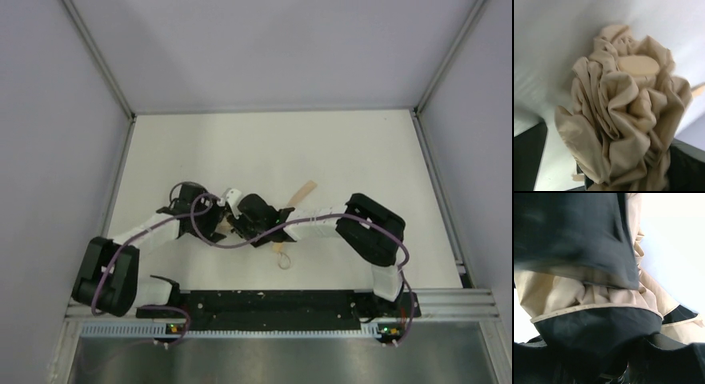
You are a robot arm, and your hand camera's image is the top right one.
the umbrella near (625, 114) horizontal offset from tool tip: right: 0.017 m
the flat tan end cap near (639, 65) left/right of gripper: right
